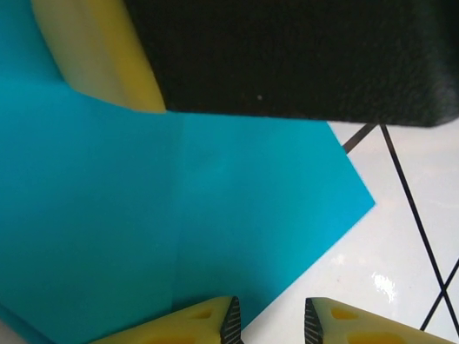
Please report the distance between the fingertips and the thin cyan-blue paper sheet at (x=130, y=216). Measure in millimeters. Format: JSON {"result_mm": 45}
